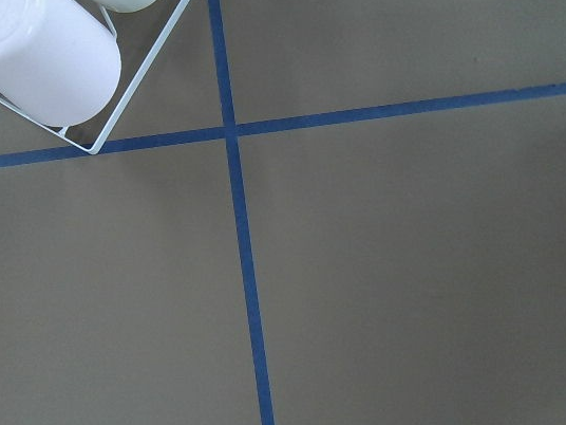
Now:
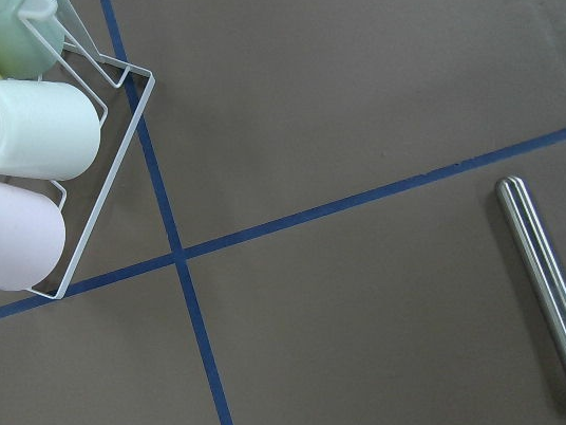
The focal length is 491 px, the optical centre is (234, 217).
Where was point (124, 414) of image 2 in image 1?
[146, 286]
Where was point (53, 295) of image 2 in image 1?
[87, 148]
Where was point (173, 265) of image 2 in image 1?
[223, 140]
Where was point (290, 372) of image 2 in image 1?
[329, 274]
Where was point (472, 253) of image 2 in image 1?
[547, 184]
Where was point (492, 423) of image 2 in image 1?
[526, 360]
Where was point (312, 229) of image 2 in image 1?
[381, 128]
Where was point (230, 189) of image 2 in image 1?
[299, 67]
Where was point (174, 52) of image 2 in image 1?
out of view
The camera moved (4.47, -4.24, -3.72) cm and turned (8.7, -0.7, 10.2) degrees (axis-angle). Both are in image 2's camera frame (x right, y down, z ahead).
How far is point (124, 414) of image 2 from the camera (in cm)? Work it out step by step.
Match in image 1: (146, 286)
Lens distortion: small
With the camera's turn undone = (146, 286) rotated by (-8.7, 0.7, -10.2) degrees = (170, 378)
Disparity in x = 170 - 124 = 46 px
Pixels from centre = 170 - 234 = -64 px
Depth = (focal length * move right - pixels from centre * move ahead) / disparity = (491 * 4.47 - (-64) * (-3.72)) / 46 = (2194.77 - 238.08) / 46 = 1956.69 / 46 = 42.5 cm
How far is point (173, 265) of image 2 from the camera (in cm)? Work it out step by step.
Match in image 1: (223, 140)
Lens distortion: small
With the camera's turn undone = (223, 140) rotated by (-8.7, 0.7, -10.2) degrees = (222, 217)
Disparity in x = 222 - 173 = 49 px
Pixels from centre = 222 - 234 = -12 px
Depth = (focal length * move right - pixels from centre * move ahead) / disparity = (491 * 4.47 - (-12) * (-3.72)) / 49 = (2194.77 - 44.64) / 49 = 2150.13 / 49 = 43.9 cm
